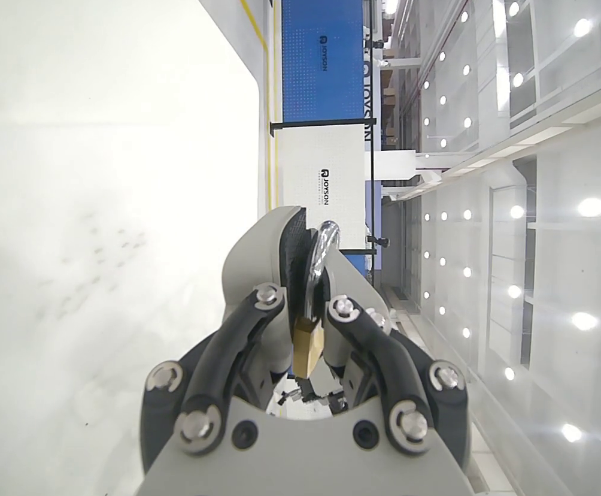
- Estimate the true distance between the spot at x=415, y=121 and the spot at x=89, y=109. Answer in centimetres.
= 938.2
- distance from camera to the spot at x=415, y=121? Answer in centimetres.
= 811.1
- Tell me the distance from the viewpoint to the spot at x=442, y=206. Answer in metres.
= 8.134
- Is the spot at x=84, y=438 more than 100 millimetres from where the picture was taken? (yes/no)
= Yes
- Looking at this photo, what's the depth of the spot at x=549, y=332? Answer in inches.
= 201.9
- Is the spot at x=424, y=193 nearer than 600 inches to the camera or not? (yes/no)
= Yes
